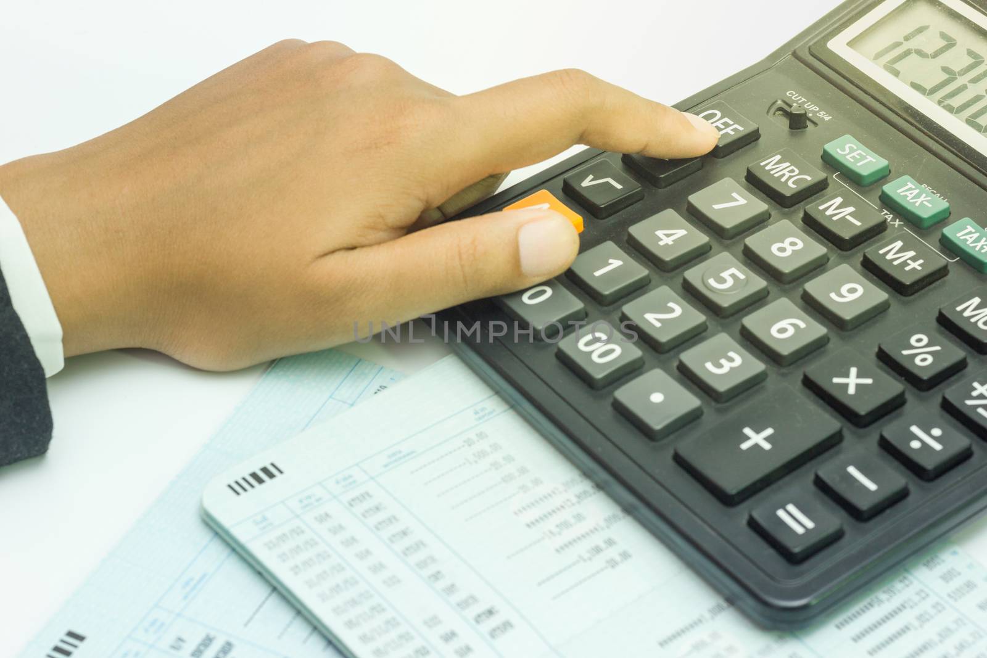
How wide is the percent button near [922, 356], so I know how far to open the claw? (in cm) 1.3 centimeters
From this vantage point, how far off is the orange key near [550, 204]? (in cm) 38.6 centimeters
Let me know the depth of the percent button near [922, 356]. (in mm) 348 millimeters
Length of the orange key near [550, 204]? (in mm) 16 millimeters
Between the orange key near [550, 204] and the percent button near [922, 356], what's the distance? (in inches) 3.6 inches
